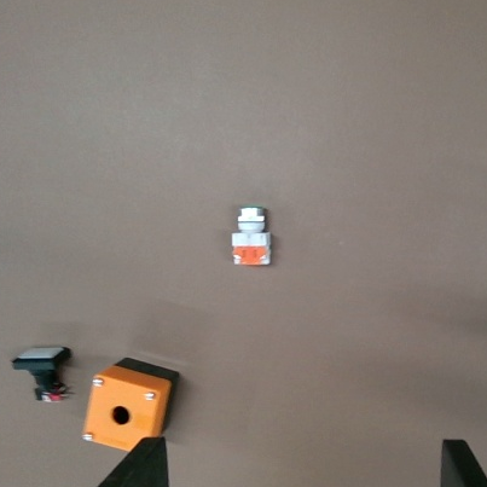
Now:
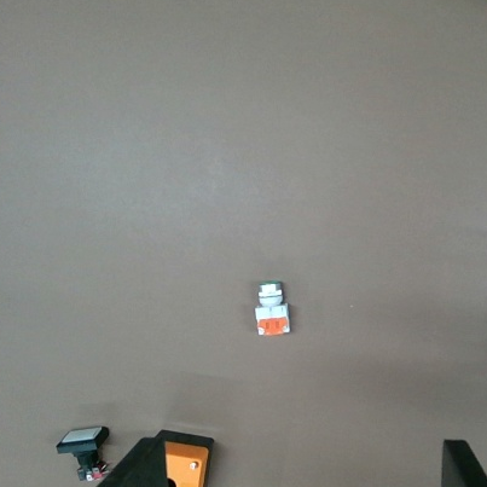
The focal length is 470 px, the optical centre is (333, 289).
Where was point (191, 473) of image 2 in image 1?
[146, 403]
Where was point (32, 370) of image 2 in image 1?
out of view
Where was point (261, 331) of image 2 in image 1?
[237, 260]
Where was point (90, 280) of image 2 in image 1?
[58, 187]
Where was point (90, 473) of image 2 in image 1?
[47, 393]
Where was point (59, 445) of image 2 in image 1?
[16, 360]
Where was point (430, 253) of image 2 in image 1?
[436, 191]
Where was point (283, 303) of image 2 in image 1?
[264, 232]
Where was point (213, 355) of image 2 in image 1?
[185, 283]
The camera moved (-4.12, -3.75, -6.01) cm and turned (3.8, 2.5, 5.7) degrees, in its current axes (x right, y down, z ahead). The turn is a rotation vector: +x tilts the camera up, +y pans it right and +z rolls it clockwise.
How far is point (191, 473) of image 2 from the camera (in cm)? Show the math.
In image 1: (146, 403)
Lens distortion: small
Corrected for the turn = (146, 403) rotated by (-3.8, -2.5, -5.7) degrees = (132, 459)
Parallax in x = 132 - 191 = -59 px
Pixels from centre = 132 - 333 = -201 px
Depth = (focal length * move right - pixels from centre * move ahead) / parallax = (470 * (-4.12) - (-201) * (-6.01)) / (-59) = (-1936.4 - 1208.01) / (-59) = -3144.41 / (-59) = 53.3 cm
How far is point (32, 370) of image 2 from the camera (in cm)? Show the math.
In image 1: out of view, so can't triangulate
Depth by eye: about 58.8 cm
